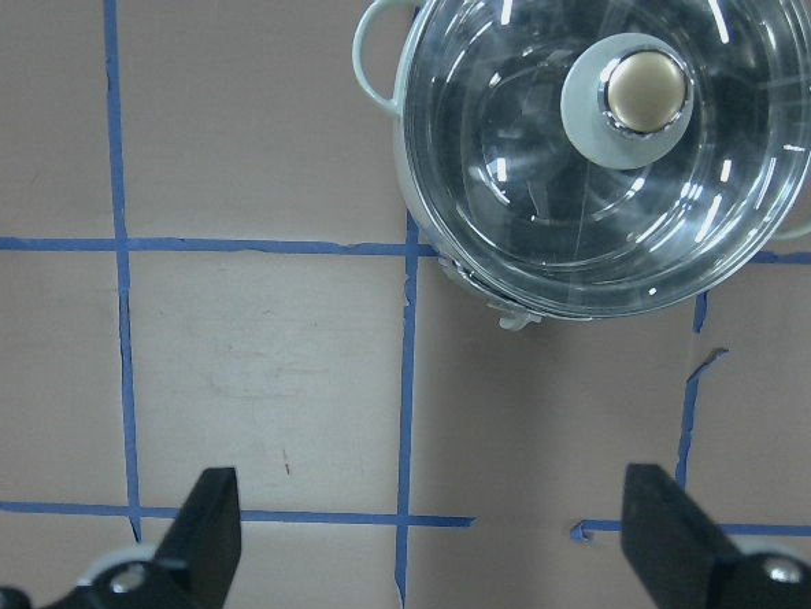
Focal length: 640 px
Looking at the image, is the lid situated on the gripper's left or right?
right
how much further forward from the gripper tips to the lid
In mm, please. Just the number.
198
